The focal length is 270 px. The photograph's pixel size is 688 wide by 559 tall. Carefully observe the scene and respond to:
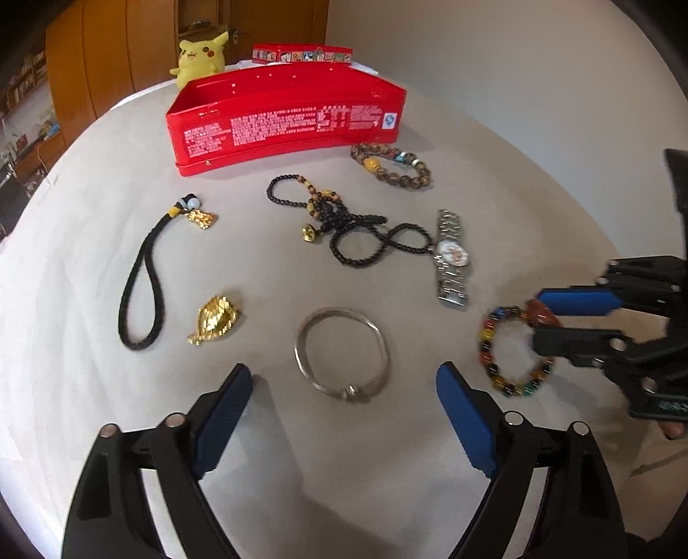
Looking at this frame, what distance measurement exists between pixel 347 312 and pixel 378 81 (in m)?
0.303

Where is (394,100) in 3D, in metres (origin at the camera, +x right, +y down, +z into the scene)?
(0.054, -0.202, 0.219)

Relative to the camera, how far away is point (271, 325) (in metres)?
0.132

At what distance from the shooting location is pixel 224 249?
0.157 meters

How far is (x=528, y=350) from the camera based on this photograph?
137 mm

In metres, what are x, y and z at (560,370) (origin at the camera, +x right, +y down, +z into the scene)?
(0.150, 0.054, 0.130)

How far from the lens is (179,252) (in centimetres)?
15.2

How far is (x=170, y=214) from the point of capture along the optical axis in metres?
0.163

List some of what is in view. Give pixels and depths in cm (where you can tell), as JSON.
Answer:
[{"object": "bed", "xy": [473, 165], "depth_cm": 27.1}, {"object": "red metal tin", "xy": [284, 125], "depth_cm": 20.4}, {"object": "thin silver bangle", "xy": [342, 355]}, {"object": "brown wooden bead bracelet", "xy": [394, 168]}, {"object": "gold pendant", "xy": [217, 320], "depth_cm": 12.5}, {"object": "yellow plush toy", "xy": [200, 58]}]

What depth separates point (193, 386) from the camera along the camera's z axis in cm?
10.8

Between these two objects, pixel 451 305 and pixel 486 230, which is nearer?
pixel 451 305

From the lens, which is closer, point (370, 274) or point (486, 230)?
point (370, 274)

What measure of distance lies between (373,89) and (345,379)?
0.345 m

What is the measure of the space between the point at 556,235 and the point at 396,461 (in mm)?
283

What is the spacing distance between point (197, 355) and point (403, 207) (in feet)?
0.579

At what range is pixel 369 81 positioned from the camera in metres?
0.268

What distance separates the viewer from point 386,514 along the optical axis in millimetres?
85

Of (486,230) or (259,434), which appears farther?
(486,230)
